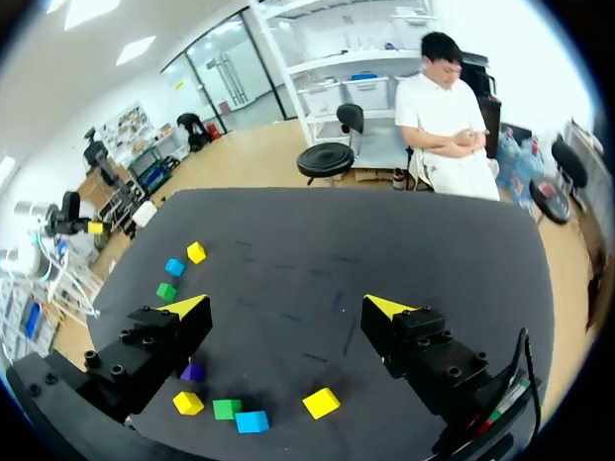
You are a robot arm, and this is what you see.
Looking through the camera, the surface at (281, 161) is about 91.2 inches away.
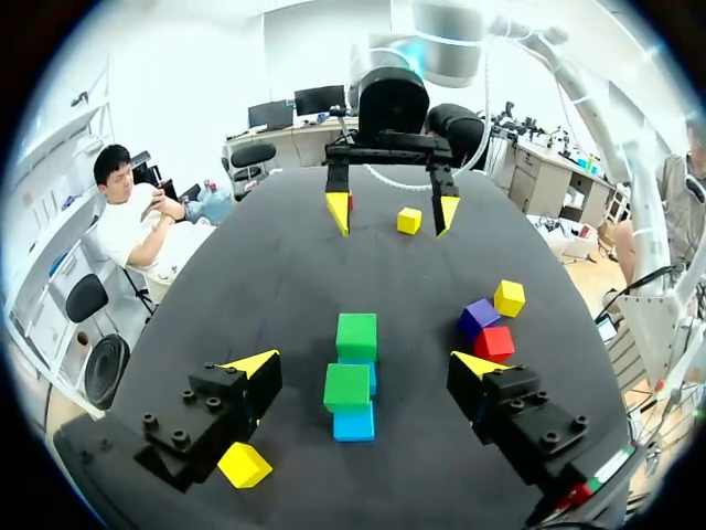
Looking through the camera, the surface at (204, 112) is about 67.0 inches away.
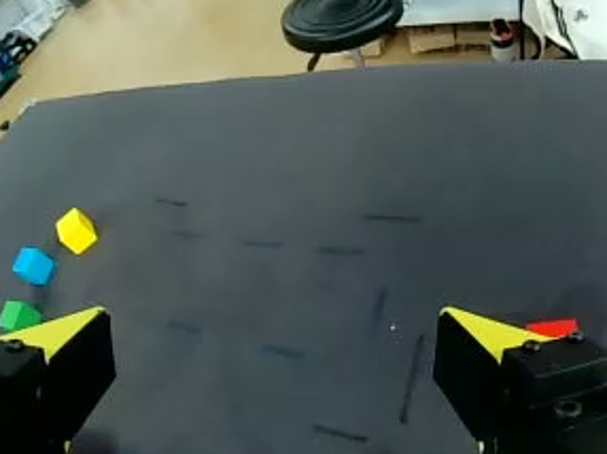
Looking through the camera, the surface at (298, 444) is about 10.3 inches away.
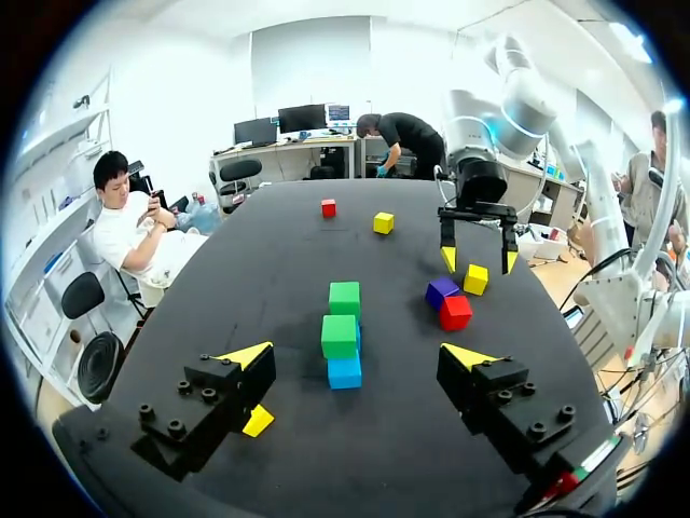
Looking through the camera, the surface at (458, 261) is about 14.6 inches away.
